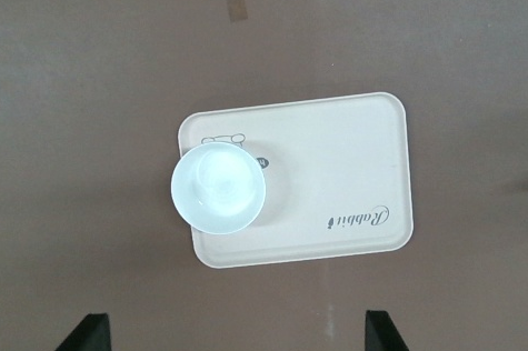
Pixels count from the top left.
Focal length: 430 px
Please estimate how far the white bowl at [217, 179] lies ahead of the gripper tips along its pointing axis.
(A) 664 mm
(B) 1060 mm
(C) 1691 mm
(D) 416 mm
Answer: D
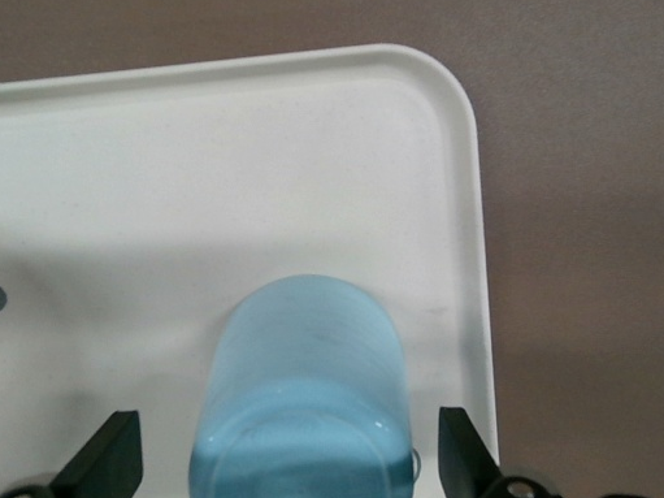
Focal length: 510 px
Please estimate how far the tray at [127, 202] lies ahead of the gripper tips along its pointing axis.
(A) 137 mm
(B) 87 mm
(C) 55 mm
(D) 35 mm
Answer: D
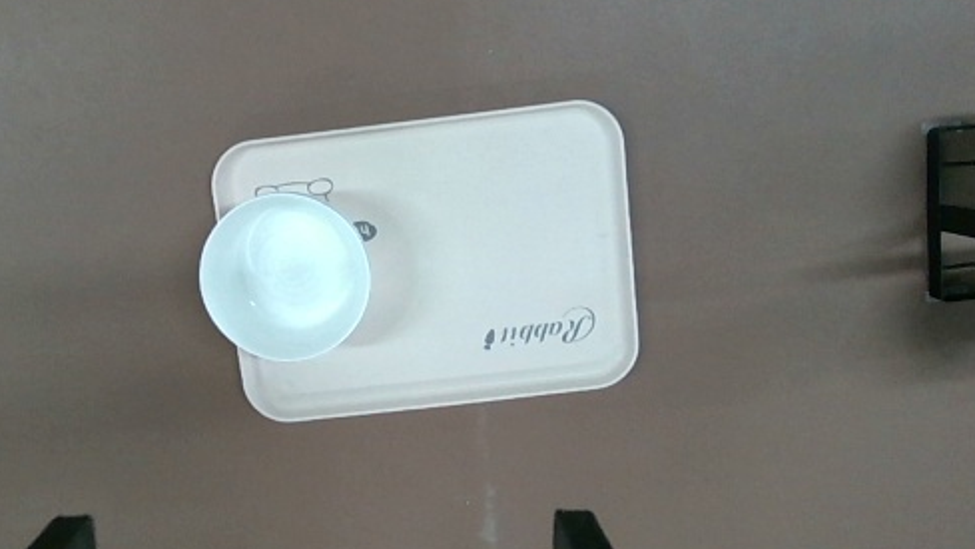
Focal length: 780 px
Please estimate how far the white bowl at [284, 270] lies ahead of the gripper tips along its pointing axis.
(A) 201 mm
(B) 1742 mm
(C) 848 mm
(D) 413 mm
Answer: D
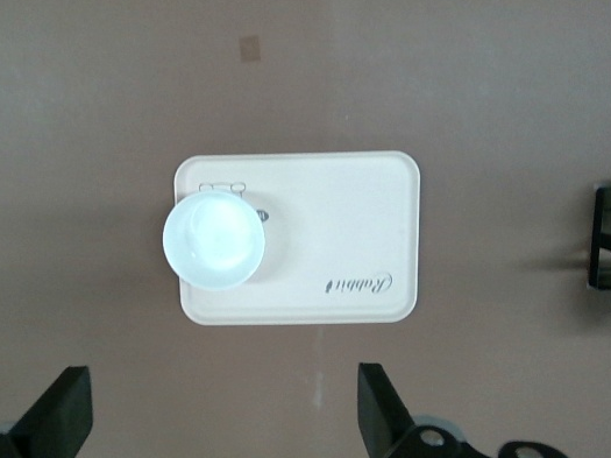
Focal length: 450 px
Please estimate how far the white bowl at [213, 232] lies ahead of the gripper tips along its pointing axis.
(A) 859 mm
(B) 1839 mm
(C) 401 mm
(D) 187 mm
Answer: C
